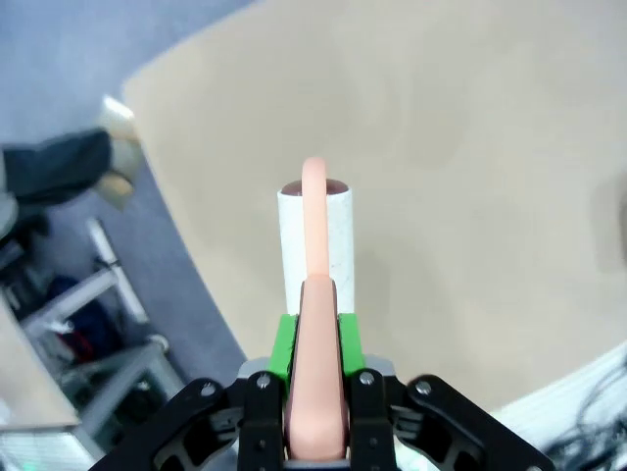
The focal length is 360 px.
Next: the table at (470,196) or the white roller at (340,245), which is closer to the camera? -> white roller
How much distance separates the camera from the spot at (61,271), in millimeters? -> 1475
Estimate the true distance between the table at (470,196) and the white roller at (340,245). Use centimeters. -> 23.2
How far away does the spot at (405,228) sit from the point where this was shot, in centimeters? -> 37.3
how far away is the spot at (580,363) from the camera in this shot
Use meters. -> 0.394
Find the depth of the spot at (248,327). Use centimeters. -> 42.4
